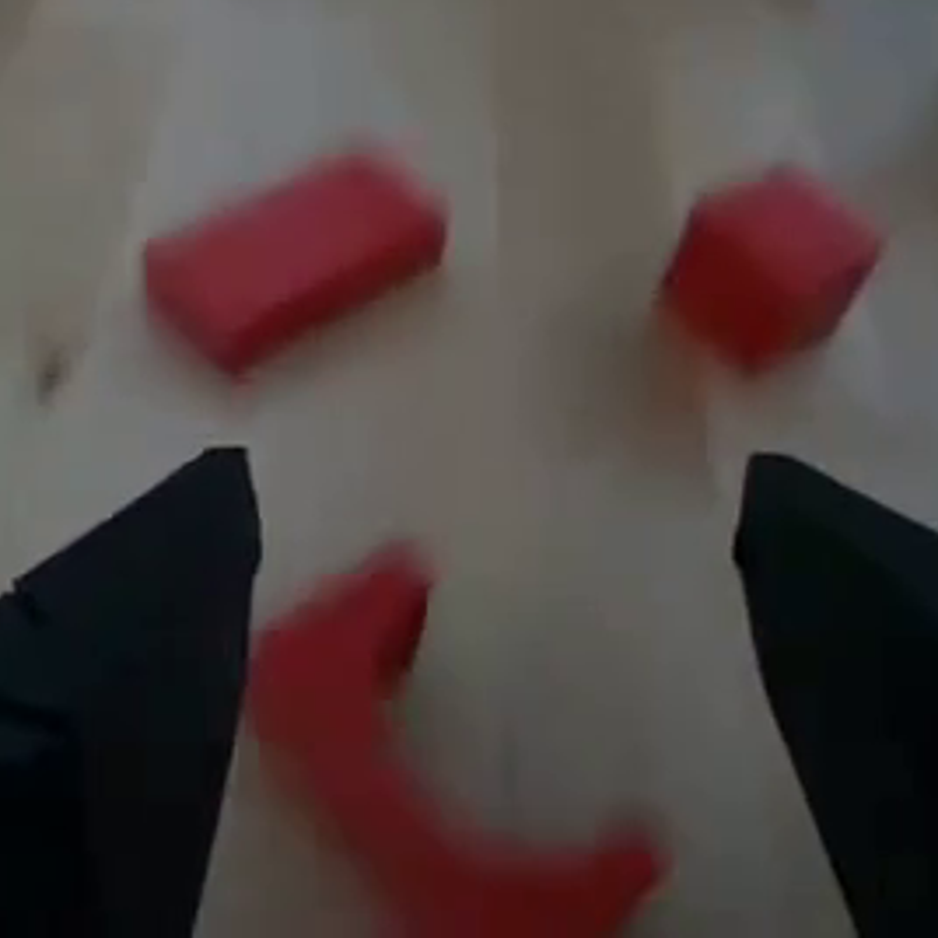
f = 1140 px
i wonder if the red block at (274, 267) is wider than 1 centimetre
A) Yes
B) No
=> A)
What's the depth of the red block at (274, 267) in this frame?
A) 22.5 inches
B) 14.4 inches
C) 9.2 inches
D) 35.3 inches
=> C)
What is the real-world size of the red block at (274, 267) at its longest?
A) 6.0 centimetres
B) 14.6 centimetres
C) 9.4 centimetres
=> A)
